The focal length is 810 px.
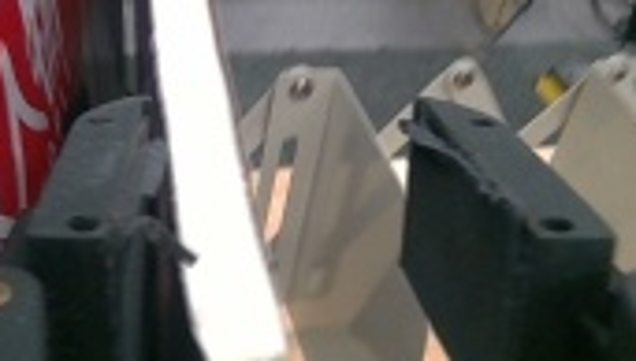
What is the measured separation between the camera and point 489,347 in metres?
0.085

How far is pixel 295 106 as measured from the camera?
305mm

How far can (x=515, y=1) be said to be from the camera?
6.130 ft

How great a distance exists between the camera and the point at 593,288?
0.256 ft

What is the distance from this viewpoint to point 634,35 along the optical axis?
164.7 centimetres

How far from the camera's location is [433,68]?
1693 mm

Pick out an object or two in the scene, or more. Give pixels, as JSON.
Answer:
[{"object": "white-paged book", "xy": [198, 213]}]

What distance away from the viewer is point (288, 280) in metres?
0.366

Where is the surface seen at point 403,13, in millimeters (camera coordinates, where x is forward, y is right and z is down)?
(1836, 185, -377)

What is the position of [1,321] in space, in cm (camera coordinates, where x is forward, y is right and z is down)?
(6.2, -2.5, 1.1)

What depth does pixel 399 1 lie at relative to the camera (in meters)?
1.869
